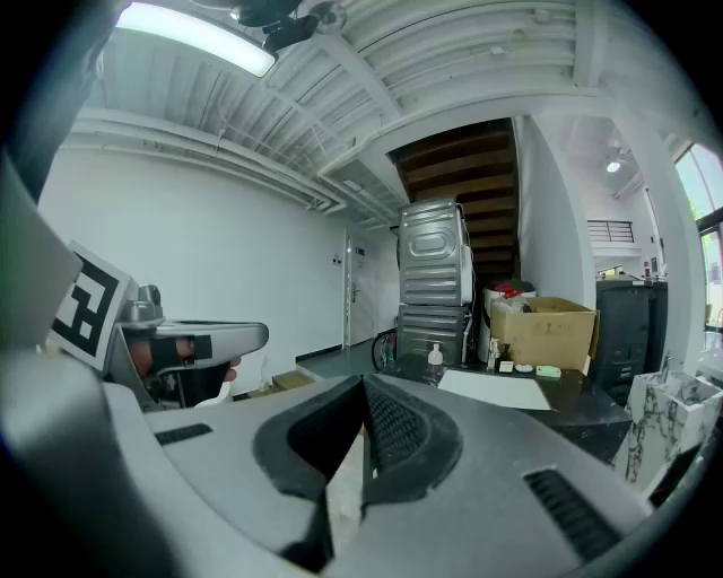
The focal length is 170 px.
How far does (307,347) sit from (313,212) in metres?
1.978

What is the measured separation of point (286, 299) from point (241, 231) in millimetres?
969

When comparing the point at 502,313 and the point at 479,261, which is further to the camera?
the point at 479,261

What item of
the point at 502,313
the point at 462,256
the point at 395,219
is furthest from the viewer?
the point at 395,219

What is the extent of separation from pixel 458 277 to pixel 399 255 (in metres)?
0.489

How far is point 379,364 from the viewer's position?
2.171 m

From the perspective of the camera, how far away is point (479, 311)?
1.798 metres

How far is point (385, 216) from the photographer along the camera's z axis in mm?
2840

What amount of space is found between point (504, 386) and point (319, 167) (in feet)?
8.575

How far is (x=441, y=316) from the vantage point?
114.9 cm

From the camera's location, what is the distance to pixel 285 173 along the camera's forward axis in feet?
5.055

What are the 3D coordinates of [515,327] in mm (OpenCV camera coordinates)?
(749, 188, 666)

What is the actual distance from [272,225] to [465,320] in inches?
88.81

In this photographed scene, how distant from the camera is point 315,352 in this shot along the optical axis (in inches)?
93.96

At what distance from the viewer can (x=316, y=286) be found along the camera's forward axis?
2.447m

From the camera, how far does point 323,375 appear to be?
6.028 feet

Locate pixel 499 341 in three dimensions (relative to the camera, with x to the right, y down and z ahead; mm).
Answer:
(673, 255, 693)

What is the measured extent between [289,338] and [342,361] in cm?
79.3

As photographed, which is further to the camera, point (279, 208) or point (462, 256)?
point (279, 208)

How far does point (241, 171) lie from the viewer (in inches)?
56.36

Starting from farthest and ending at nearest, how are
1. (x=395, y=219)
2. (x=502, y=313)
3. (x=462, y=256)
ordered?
(x=395, y=219)
(x=462, y=256)
(x=502, y=313)

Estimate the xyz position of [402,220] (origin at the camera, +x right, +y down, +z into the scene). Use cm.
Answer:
(32.5, -57.5, 133.8)
